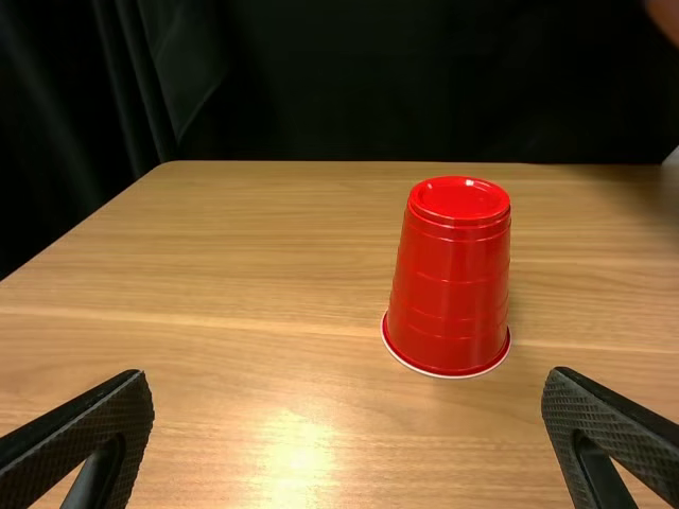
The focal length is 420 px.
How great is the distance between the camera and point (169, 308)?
0.355 metres

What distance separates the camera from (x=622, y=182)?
51.2cm

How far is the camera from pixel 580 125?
583 mm

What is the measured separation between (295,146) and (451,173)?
0.846 feet

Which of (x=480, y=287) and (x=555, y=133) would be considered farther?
(x=555, y=133)

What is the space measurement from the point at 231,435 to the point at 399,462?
0.334 feet

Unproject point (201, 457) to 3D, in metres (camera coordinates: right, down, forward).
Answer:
(-0.083, 0.120, 0.240)

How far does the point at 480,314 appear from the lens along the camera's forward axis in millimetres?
256

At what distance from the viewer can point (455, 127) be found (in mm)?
616

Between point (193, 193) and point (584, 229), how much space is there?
46.7 cm

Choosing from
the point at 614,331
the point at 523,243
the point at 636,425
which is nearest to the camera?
the point at 636,425

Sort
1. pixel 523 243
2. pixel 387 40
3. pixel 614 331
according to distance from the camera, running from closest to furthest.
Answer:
pixel 614 331, pixel 523 243, pixel 387 40

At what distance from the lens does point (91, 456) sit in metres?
0.065

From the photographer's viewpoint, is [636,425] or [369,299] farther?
[369,299]

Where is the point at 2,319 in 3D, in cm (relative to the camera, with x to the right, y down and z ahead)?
(-29.4, 5.8, 35.4)

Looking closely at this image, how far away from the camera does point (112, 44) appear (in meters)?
0.626

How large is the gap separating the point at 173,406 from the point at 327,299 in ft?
0.469

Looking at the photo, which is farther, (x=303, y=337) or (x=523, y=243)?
(x=523, y=243)

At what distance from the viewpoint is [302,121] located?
0.648 m

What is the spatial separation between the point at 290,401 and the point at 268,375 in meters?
0.028

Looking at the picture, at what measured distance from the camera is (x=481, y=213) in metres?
0.235

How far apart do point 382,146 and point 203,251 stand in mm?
344

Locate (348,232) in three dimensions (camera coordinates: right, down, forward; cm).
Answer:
(0.6, -2.1, 44.4)
